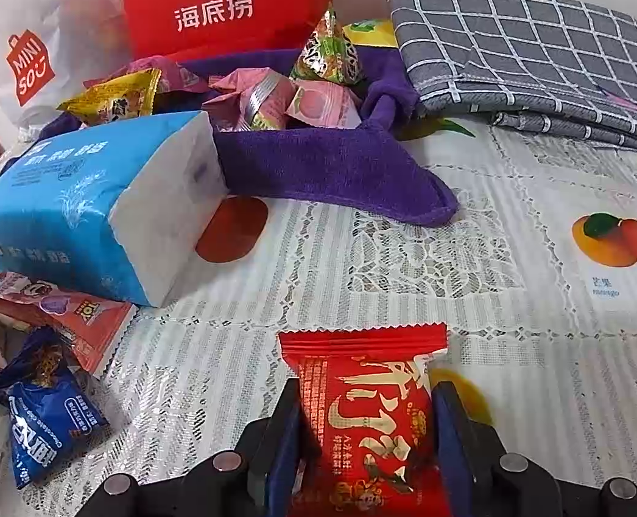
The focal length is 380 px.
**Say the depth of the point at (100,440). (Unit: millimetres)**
116 millimetres

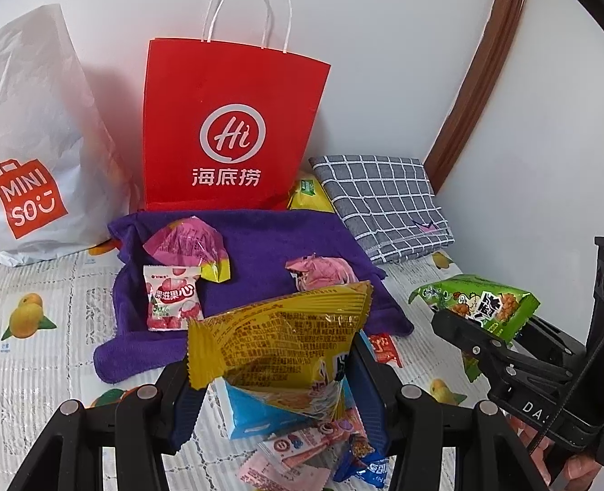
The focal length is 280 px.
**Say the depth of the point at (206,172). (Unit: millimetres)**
351 millimetres

